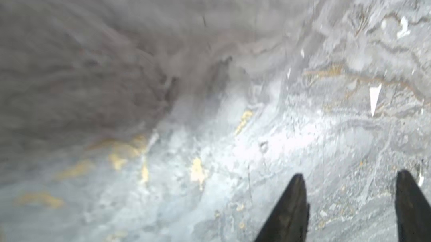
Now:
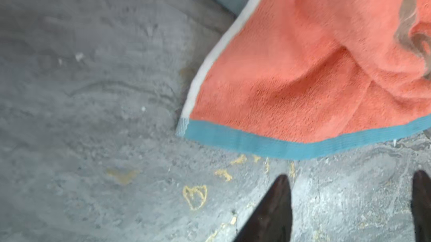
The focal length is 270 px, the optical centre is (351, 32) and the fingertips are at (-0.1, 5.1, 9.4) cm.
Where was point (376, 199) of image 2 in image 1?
[343, 188]
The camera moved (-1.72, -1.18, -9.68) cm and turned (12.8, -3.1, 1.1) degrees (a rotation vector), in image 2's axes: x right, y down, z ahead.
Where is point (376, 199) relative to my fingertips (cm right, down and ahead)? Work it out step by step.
Match in image 1: (343, 188)
Lens distortion: small
Without the rotation = (343, 188) rotated by (-12.8, 3.1, -1.1) degrees = (362, 282)
Parallax in y = 282 - 199 = 83 px
Pixels from centre = 282 - 32 = 250 px
Depth = (focal length × move down - pixels from centre × move ahead) / parallax = (270 × (-1.18) - 250 × (-9.68)) / 83 = (-318.6 - (-2420)) / 83 = 2101.4 / 83 = 25.3 cm
Right of the camera ≈ 2.4 cm
Down from the camera ≈ 14.6 cm
From the fingertips = (right, down, depth) - fingertips = (2.4, 14.6, 25.3) - (-0.1, 5.1, 9.4) = (2.5, 9.5, 15.9) cm
Between the fingers? no
